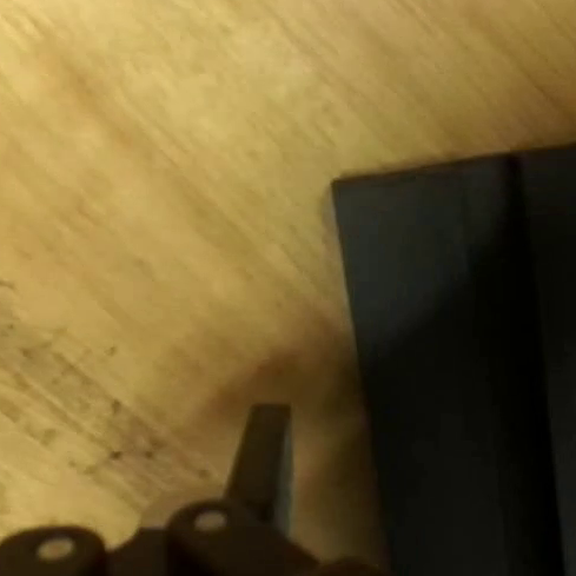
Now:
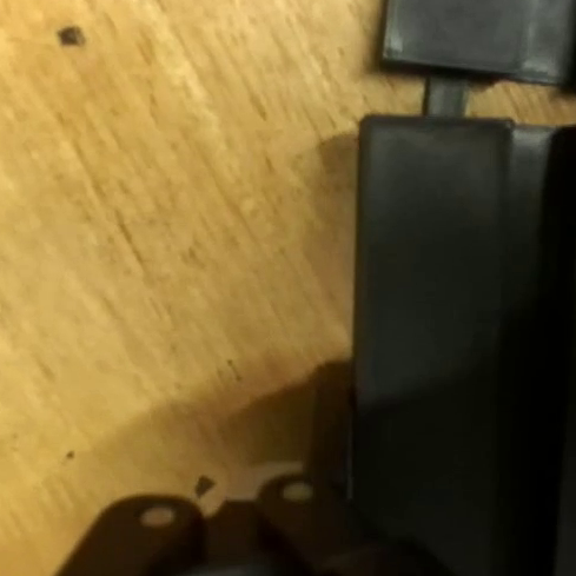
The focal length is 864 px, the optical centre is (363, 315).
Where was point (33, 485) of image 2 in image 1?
out of view
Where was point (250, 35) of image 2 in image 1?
out of view
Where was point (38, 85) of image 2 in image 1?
out of view
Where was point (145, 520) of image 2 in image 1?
on the gripper
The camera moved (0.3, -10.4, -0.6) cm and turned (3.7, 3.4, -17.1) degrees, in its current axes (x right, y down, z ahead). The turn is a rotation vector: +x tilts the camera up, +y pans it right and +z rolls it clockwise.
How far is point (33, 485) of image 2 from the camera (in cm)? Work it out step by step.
In image 1: out of view, so can't triangulate
Depth by eye ≈ 17.9 cm
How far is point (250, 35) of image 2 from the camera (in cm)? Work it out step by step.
In image 1: out of view, so can't triangulate
Depth by eye ≈ 16.5 cm
